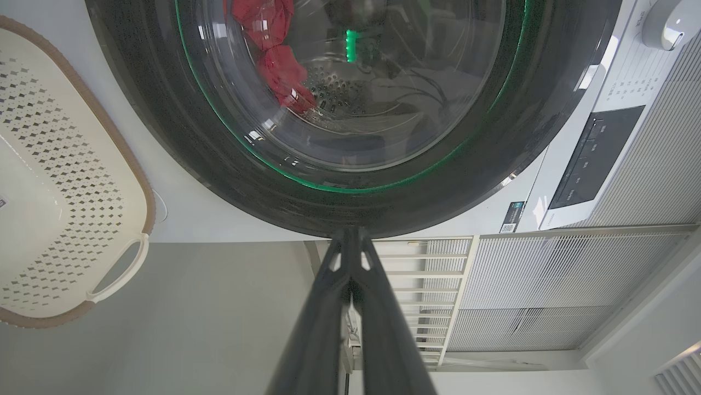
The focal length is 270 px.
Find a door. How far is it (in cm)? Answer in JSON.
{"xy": [165, 126], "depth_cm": 30.7}
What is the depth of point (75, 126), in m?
0.334
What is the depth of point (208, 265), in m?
0.802
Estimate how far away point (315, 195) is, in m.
0.378
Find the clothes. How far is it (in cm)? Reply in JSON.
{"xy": [279, 66], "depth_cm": 35.5}
